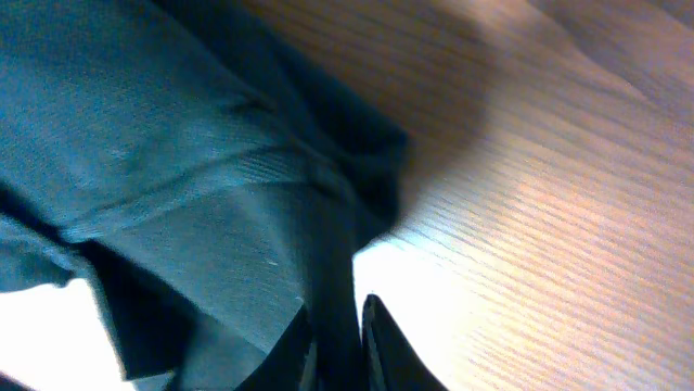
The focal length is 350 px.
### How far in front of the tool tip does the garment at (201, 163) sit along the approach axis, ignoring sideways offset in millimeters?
54 mm more.

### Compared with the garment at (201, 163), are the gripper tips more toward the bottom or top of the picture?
The gripper tips are closer to the bottom edge than the garment at (201, 163).

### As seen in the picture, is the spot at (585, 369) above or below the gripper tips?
In the picture, the spot at (585, 369) is below the gripper tips.

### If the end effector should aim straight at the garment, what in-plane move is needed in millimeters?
Translate 54 mm to the left and 26 mm up.

